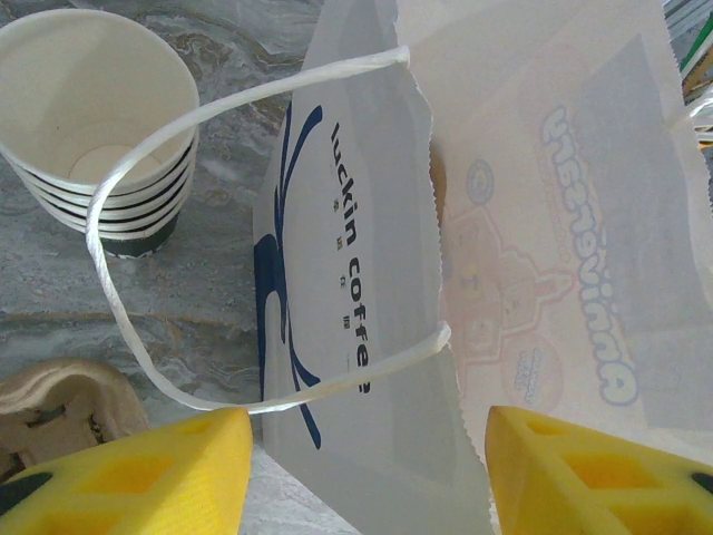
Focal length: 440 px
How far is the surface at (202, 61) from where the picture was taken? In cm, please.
Close to 40.8 cm.
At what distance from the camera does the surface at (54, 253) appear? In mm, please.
328 mm.
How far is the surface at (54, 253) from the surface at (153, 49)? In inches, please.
Best guess: 7.8 in.
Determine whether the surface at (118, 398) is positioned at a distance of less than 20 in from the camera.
Yep.
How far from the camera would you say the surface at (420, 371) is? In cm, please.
It's 11.5 cm away.
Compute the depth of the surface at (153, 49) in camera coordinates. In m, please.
0.213 m from the camera.
